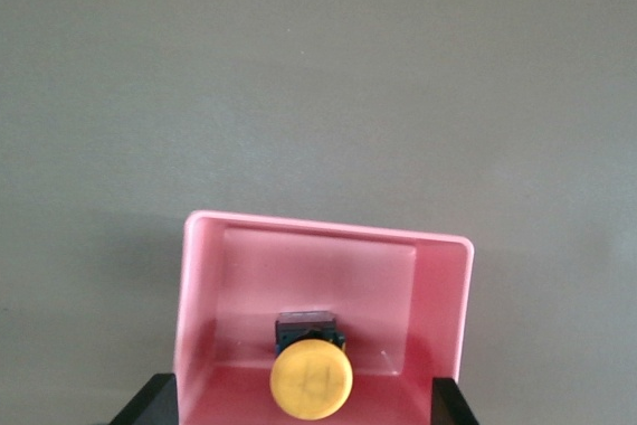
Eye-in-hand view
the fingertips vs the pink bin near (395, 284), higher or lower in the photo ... lower
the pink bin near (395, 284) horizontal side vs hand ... right
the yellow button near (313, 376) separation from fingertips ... 4 centimetres
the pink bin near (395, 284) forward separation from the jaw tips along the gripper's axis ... 13 centimetres
